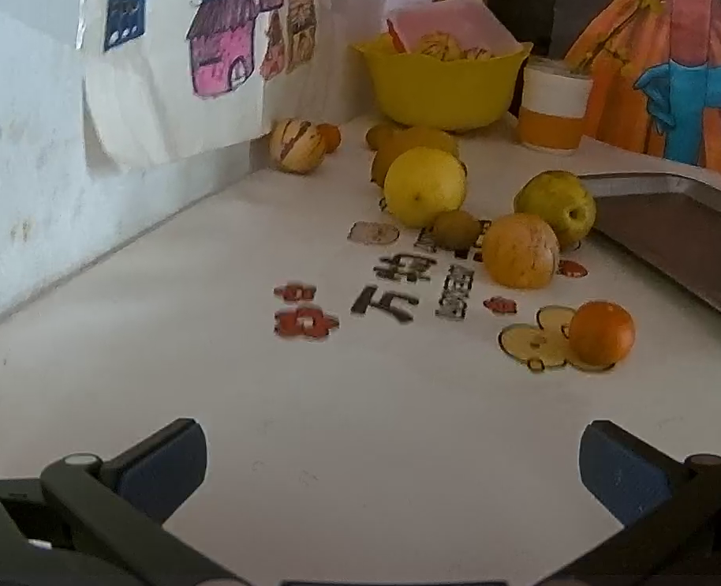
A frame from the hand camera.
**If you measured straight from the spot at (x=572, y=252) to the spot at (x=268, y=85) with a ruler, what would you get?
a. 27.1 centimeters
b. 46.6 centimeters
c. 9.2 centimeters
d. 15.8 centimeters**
a.

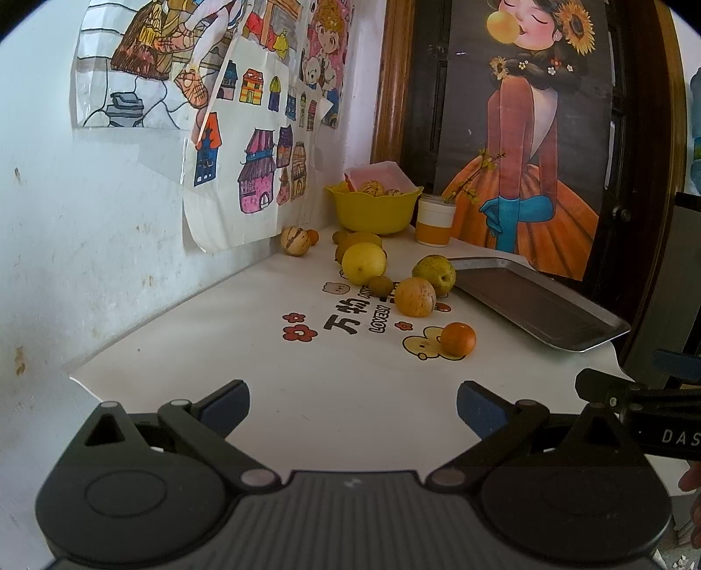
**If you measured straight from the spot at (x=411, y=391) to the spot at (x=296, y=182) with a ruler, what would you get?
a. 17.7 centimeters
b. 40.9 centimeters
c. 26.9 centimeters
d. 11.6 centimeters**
b.

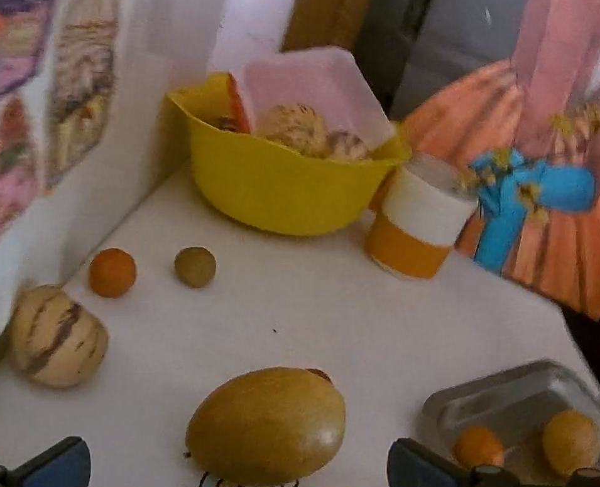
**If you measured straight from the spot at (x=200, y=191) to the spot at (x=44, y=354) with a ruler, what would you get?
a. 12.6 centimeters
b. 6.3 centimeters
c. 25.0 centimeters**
c.

